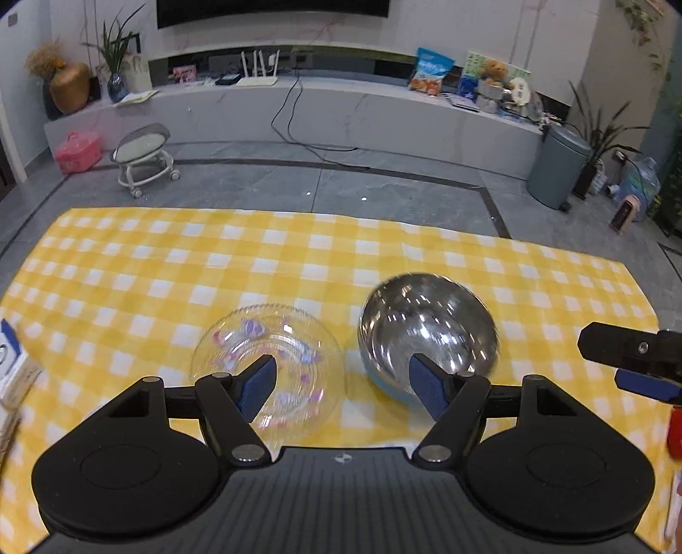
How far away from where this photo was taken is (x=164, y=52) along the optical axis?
1.220 m

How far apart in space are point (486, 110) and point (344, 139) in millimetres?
745

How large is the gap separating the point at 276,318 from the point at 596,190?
86.86 inches

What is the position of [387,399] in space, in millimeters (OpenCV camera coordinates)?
(42, 108, 283)

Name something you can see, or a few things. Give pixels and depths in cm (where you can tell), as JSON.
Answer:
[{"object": "blue shell", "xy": [426, 333]}, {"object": "clear glass dish", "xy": [297, 376]}, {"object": "bench", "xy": [145, 148], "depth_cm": 105.9}]

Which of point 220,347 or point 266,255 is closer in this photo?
point 220,347

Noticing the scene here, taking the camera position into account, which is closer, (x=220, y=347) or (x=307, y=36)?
(x=220, y=347)

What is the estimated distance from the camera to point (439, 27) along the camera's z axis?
44.30 inches

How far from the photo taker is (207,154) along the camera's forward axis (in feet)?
4.452

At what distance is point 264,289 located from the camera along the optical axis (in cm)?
35.6

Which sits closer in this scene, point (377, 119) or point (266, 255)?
point (266, 255)

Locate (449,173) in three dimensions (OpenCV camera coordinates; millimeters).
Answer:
(509, -536, 1400)

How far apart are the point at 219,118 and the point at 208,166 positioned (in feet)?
0.981

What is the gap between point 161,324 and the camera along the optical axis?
310mm

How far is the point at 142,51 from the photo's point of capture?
118.5cm

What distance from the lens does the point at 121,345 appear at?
0.285 m

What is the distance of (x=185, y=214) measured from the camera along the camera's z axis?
43.5 centimetres
